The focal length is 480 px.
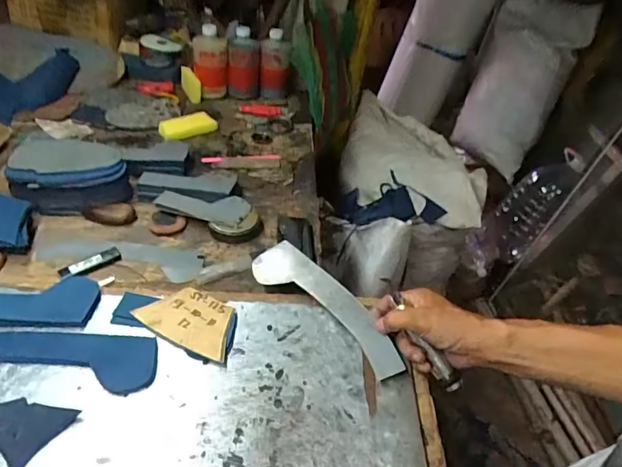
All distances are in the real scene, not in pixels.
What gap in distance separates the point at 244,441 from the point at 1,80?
0.918m

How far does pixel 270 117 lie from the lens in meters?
1.038

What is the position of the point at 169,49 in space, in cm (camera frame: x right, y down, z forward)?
(-31.7, -41.2, 106.7)

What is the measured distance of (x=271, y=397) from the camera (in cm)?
50.0

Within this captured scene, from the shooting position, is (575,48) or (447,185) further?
(575,48)

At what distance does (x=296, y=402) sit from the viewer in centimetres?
49.7

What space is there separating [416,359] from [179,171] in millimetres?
542

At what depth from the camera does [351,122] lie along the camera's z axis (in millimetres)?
1396

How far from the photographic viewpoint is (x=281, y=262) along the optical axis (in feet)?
2.023

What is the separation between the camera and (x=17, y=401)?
18.64 inches

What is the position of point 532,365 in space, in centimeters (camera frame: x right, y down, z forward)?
(21.4, 12.7, 45.8)

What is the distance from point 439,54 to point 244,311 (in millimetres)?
1721

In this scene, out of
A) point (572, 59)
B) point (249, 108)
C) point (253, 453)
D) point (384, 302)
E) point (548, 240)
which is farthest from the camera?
point (572, 59)

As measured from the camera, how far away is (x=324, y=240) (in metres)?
1.064

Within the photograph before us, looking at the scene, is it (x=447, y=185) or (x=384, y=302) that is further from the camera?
(x=447, y=185)

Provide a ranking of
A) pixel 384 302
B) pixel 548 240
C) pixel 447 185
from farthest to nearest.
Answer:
pixel 548 240, pixel 447 185, pixel 384 302

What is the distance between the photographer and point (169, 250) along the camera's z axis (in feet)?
2.243

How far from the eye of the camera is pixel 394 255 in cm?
101.7

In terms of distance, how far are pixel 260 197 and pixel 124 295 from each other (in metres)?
0.302

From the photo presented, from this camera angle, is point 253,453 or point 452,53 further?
point 452,53

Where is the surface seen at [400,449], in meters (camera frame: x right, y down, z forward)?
(0.087, 0.212, 0.466)

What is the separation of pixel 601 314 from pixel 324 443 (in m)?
1.554

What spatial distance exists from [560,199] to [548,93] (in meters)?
0.573
